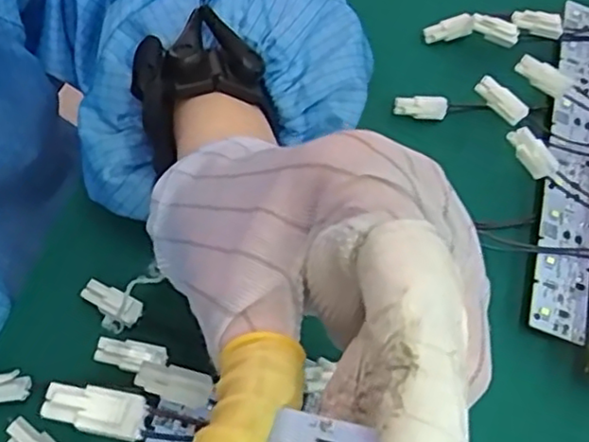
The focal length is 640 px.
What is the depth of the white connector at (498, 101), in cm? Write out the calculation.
Opposite edges: (479, 81), (523, 119)
True size ≈ 2.7 cm
Size in the image = √((523 − 479)² + (119 − 81)²) = 58 px
Depth = focal length × true size / size in the image = 640 × 2.7 / 58 = 29.8 cm
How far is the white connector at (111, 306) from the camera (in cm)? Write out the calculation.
Opposite edges: (81, 290), (141, 317)
True size ≈ 2.8 cm
Size in the image = √((141 − 81)² + (317 − 290)²) = 66 px
Depth = focal length × true size / size in the image = 640 × 2.8 / 66 = 27.2 cm
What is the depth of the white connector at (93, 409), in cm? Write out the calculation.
Opposite edges: (44, 400), (145, 420)
True size ≈ 2.6 cm
Size in the image = √((145 − 44)² + (420 − 400)²) = 103 px
Depth = focal length × true size / size in the image = 640 × 2.6 / 103 = 16.2 cm
